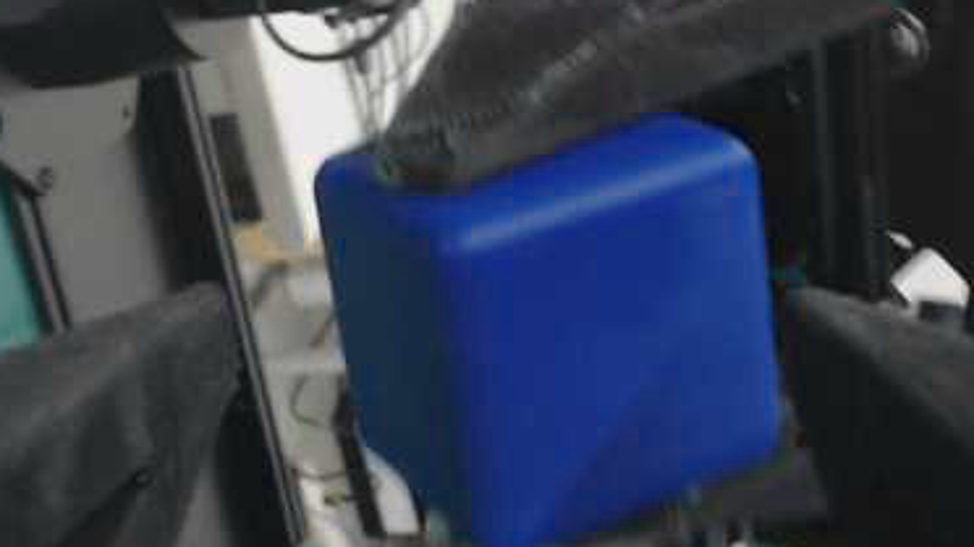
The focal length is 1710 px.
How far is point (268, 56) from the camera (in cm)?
92.6
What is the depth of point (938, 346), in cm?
13.1
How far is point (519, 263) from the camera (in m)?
0.171
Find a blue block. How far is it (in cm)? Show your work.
Pixel: (559, 323)
Edge pixels: (534, 164), (577, 536)
Apparent size = √((577 − 534)² + (536 − 164)²) = 374 px
True size ≈ 4.0 cm
Distance = focal length × true size ÷ apparent size = 1710 × 4.0 ÷ 374 = 18.3 cm
